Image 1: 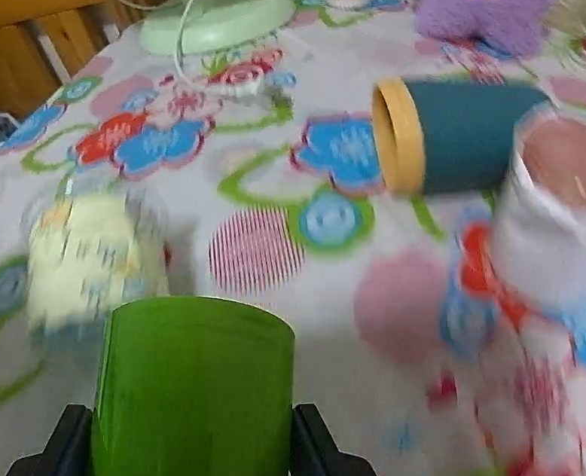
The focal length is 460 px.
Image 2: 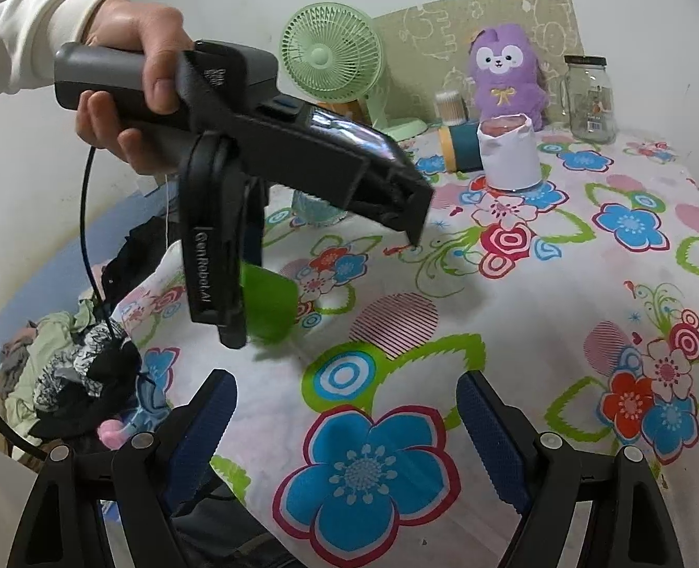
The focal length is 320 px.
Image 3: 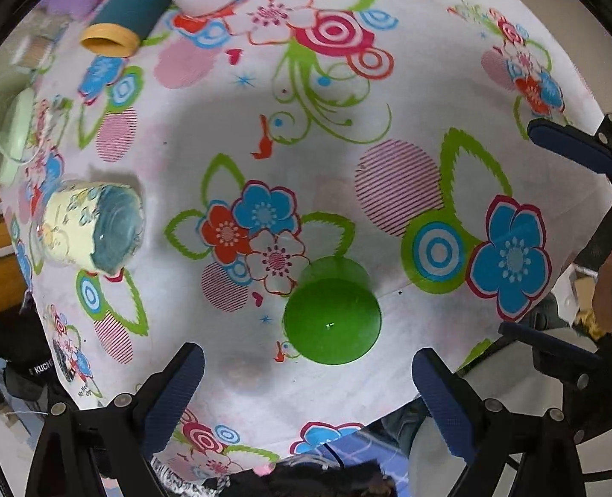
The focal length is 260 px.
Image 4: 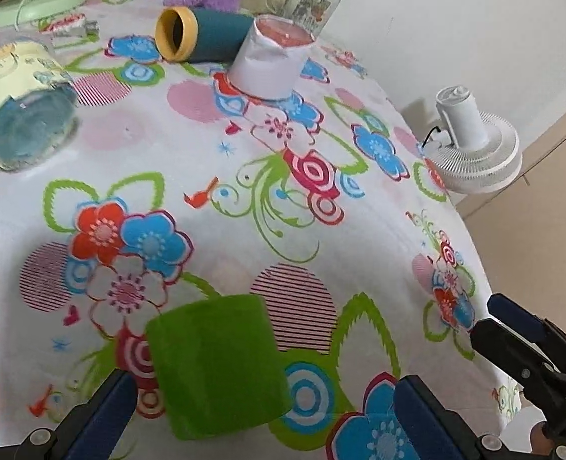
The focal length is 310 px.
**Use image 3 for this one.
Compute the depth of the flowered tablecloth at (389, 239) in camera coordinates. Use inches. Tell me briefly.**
Close to 6.2 inches.

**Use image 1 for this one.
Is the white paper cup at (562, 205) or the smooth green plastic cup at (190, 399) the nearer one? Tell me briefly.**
The smooth green plastic cup.

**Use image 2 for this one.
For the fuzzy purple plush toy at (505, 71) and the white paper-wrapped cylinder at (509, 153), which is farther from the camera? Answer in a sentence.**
It's the fuzzy purple plush toy.

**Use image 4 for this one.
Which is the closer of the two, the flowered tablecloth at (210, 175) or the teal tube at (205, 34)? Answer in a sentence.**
It looks like the flowered tablecloth is nearer.

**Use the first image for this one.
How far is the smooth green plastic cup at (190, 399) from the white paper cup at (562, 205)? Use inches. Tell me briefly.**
roughly 6.1 inches

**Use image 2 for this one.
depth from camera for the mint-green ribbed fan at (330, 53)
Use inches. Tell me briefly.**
Close to 18.3 inches.

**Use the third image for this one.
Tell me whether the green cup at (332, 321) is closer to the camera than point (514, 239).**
yes

